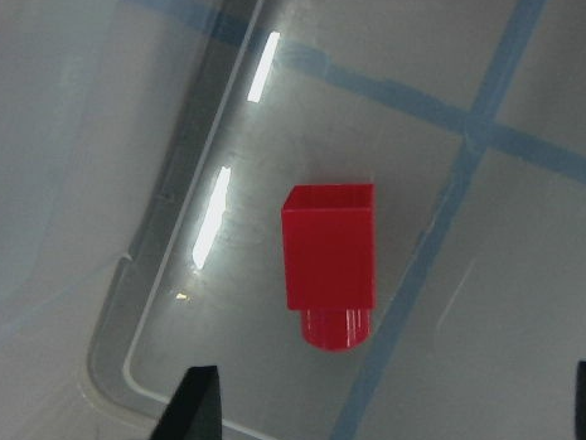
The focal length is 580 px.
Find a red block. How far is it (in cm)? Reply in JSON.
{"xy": [327, 220], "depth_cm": 19.2}
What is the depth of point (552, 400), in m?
0.24
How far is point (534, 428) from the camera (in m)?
0.25
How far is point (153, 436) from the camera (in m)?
0.11
